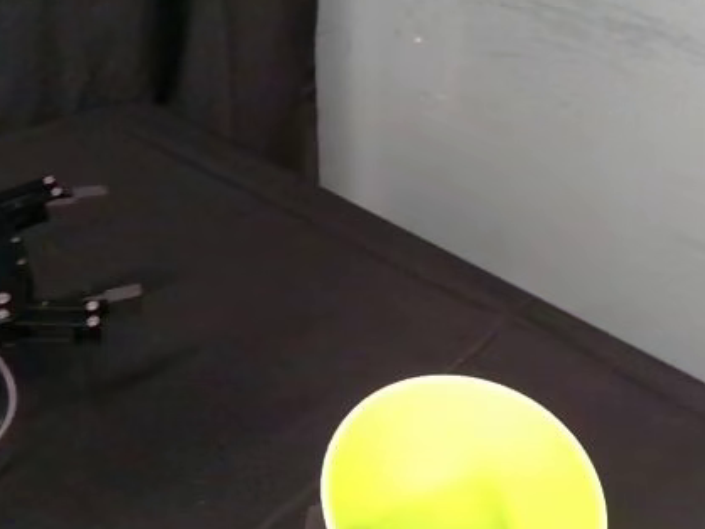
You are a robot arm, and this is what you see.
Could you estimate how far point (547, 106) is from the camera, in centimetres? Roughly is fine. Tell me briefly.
The distance from the camera to point (547, 106) is 77 centimetres.
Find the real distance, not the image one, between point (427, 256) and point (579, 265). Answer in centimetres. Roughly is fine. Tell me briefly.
Measured in 3D, the distance from point (427, 256) to point (579, 265) is 32 centimetres.
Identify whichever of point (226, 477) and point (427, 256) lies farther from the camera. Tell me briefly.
Comparing point (427, 256) and point (226, 477), the more distant object is point (427, 256).
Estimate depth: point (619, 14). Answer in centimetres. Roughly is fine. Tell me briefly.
The estimated depth of point (619, 14) from the camera is 67 centimetres.
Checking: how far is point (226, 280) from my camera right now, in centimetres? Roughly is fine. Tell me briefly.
From the viewpoint of this photo, point (226, 280) is 56 centimetres away.
